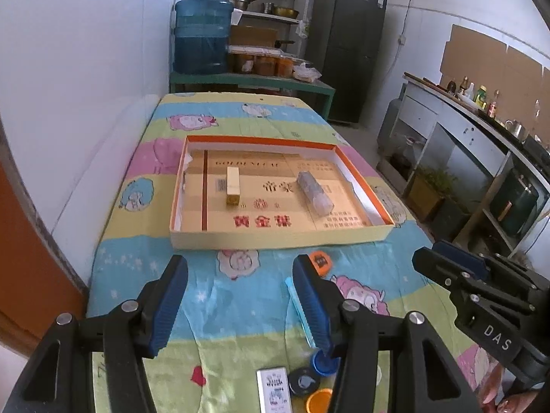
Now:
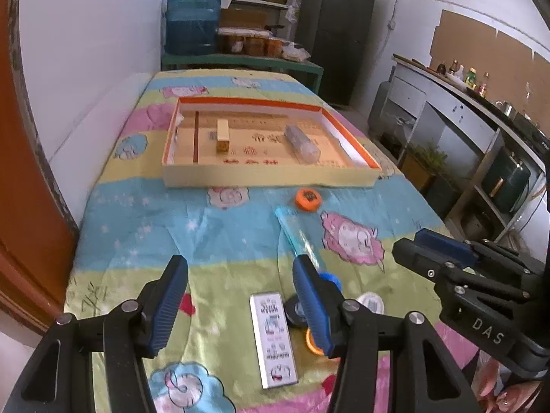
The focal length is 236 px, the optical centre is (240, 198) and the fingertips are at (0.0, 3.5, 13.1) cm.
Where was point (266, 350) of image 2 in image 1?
out of view
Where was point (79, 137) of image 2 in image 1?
[80, 194]
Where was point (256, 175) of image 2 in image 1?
[267, 239]
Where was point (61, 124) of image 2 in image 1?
[58, 190]
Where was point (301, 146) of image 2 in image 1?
[314, 198]
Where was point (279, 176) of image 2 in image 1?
[291, 238]
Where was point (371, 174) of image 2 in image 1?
[383, 230]
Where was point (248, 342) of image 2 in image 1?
[254, 409]
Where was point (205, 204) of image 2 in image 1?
[215, 270]
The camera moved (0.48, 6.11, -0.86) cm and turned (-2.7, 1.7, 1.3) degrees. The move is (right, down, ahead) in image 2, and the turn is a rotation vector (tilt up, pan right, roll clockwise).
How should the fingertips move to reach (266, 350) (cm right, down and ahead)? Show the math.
Match in image 1: out of view, so can't triangulate
Depth ~ 14.4 cm
Right of the camera ~ 1.9 cm
Down from the camera ~ 11.0 cm
From the fingertips = (right, down, depth) - fingertips = (1.9, 11.0, 14.4) - (0.0, 3.5, 13.1) = (1.9, 7.5, 1.3) cm
If I closed now, would that point be between the fingertips? no
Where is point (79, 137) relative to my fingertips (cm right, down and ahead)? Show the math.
Match in image 1: (80, 194)
Lens distortion: too large to triangulate
Depth ~ 22.3 cm
Right of the camera ~ -19.1 cm
Down from the camera ~ -7.2 cm
From the fingertips = (right, down, depth) - fingertips = (-19.1, -7.2, 22.3) - (0.0, 3.5, 13.1) = (-19.1, -10.7, 9.2) cm
If I closed now, would that point be between the fingertips? no
